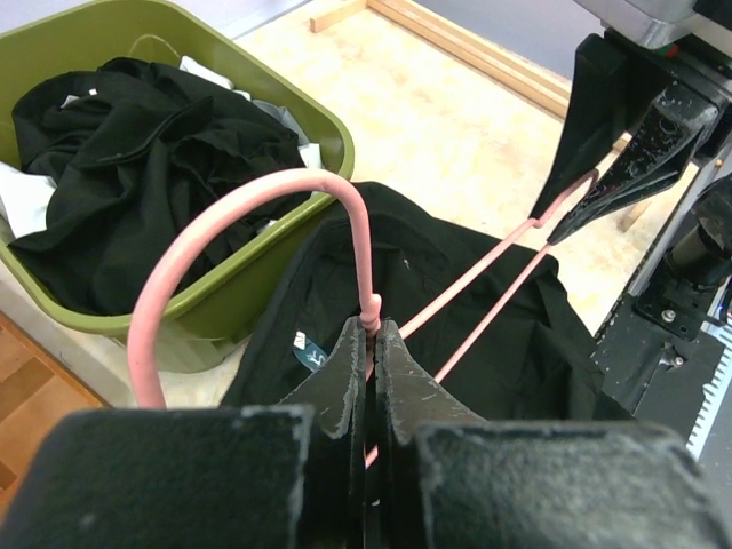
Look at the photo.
(1) Need depth of point 284,249 from the camera.
Solution: It's about 368 mm away.
(2) Kindly provide the distance between point 263,82 and point 236,102.
Solution: They're about 50 mm apart.
(3) please estimate depth for point 121,259
Solution: I'd estimate 324 mm.
(4) distance camera point 570,173
Solution: Maybe 250 mm.
(5) Give me the range from the camera to point 263,82.
Solution: Looks like 452 mm.
